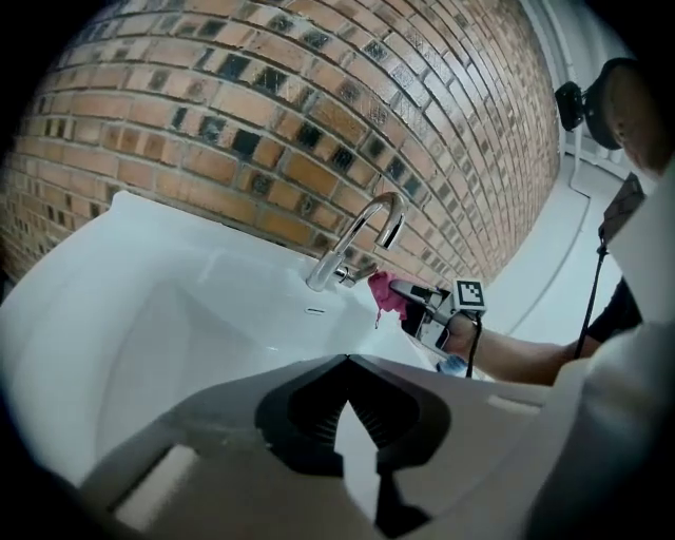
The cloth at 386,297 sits 32.7 cm from the camera.
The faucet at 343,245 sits 32.8 cm from the camera.
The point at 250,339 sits 29.7 cm from the camera.
